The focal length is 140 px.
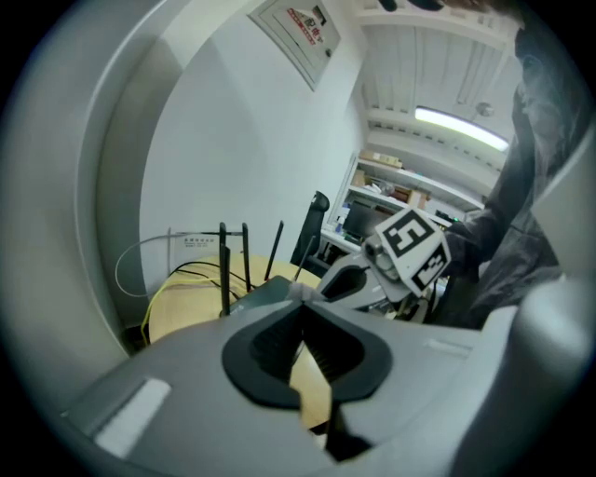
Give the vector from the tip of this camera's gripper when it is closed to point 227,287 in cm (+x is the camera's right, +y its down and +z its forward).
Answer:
(-10.4, 1.3, 6.1)

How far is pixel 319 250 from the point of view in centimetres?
203.3

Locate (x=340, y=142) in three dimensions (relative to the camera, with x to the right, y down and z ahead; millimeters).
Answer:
(447, -1039, 1319)

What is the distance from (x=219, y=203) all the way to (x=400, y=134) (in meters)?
2.960

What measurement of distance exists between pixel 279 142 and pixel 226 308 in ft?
2.099

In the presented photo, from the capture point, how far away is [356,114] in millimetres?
1362

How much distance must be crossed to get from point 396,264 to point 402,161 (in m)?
3.080

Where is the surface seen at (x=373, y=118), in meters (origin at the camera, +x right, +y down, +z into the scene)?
(1.235, -1.972, 1.744)

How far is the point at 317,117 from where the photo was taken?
647 millimetres

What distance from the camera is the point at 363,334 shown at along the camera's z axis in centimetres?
5.9

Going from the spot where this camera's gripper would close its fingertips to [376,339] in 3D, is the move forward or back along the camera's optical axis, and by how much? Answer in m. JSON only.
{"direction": "back", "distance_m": 0.055}

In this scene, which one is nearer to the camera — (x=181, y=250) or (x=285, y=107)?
(x=181, y=250)

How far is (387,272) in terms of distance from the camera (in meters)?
0.152

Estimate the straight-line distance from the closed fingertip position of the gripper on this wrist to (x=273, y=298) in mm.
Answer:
256

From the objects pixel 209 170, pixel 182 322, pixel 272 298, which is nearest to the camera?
pixel 182 322

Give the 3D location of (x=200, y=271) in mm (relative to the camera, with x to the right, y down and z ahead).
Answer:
(-303, 104, 375)

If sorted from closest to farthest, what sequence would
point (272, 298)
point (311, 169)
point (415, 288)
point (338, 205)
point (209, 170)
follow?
point (415, 288) < point (272, 298) < point (209, 170) < point (311, 169) < point (338, 205)

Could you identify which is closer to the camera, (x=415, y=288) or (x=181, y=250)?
(x=415, y=288)

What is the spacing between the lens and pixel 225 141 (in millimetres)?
372

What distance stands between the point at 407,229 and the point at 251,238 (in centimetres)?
62.4

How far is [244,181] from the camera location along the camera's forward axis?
1.639 feet

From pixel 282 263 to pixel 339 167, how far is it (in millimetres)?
1478

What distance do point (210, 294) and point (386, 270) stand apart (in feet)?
1.266

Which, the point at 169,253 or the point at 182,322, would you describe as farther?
the point at 169,253

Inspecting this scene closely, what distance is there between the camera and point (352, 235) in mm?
1710

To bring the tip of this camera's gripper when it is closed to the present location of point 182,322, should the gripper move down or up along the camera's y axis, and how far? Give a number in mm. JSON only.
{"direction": "down", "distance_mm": 119}

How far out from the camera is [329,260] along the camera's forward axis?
1.872m
